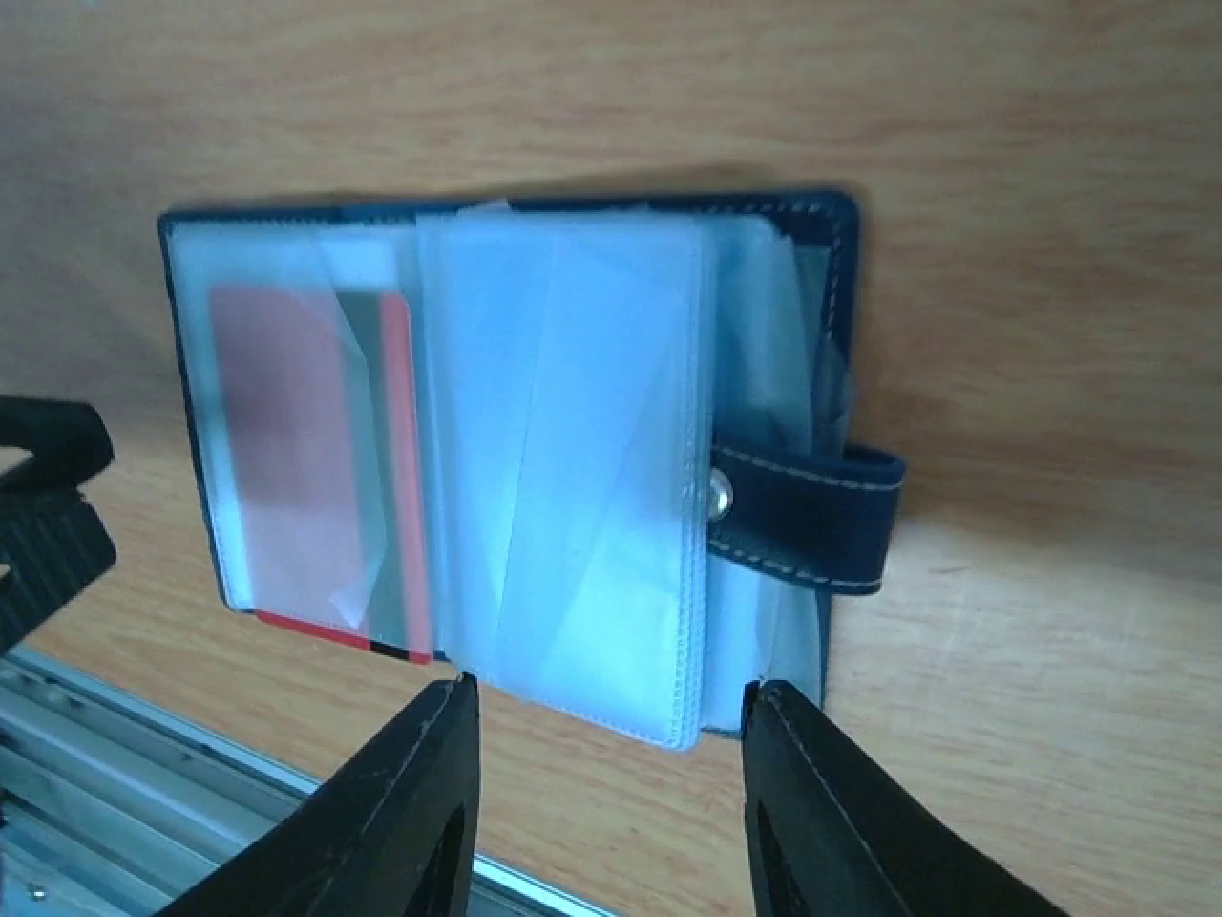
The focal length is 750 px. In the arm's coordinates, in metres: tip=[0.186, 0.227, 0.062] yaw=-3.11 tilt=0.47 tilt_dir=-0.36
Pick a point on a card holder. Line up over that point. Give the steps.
Card holder: at (541, 358)
Going straight down, the gripper lands at: (701, 601)
Offset right in the picture ≈ -0.031 m
Offset up in the picture ≈ 0.039 m
Picture right, in the arm's axes = (cos(yaw), sin(yaw)) = (cos(-3.11), sin(-3.11)) = (-1.000, -0.032)
Picture up, in the arm's axes = (-sin(yaw), cos(yaw)) = (0.032, -1.000)
Move = offset right × picture right + offset up × picture up = -0.031 × (-1.000, -0.032) + 0.039 × (0.032, -1.000) = (0.032, -0.038) m
New position = tip + move = (0.186, 0.227) + (0.032, -0.038) = (0.218, 0.189) m
Distance to move = √(0.032² + (-0.038)²) = 0.050 m
Lined up to begin with (within 0.02 m)? 0.050 ≥ 0.02, so no
